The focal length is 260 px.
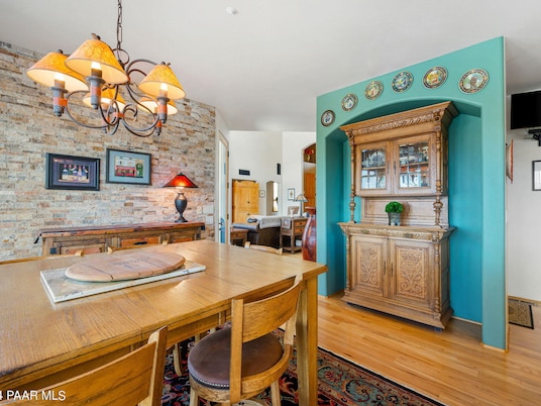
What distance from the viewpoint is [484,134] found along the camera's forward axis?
7.07 ft

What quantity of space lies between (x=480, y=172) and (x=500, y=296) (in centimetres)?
125

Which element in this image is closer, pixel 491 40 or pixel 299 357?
pixel 299 357

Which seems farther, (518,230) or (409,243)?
(518,230)

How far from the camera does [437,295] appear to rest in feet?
7.94

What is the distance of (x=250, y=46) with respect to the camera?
249 cm

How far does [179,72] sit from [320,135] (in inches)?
73.2

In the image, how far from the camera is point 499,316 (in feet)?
6.81

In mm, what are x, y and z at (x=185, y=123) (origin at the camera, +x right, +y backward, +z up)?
(-1219, -3900, 1159)

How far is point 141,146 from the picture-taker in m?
3.54

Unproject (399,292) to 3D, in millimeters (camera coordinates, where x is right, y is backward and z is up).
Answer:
(1357, -2658, -932)

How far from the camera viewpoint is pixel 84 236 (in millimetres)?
2654

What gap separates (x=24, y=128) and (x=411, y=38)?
3.80 metres

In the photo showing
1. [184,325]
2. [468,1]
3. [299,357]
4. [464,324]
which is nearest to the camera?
[184,325]

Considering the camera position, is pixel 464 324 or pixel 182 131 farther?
pixel 182 131

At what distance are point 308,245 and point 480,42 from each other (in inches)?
121

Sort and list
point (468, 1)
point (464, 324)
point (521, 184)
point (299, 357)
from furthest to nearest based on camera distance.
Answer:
point (521, 184), point (464, 324), point (468, 1), point (299, 357)

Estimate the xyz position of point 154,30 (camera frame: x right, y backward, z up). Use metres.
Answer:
(-0.98, -2.32, 1.49)

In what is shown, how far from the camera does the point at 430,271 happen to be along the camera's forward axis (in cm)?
246

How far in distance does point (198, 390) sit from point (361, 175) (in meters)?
2.72

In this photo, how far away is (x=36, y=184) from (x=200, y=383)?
2.89 m

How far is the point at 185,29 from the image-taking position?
2.28m

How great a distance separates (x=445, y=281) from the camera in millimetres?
2643
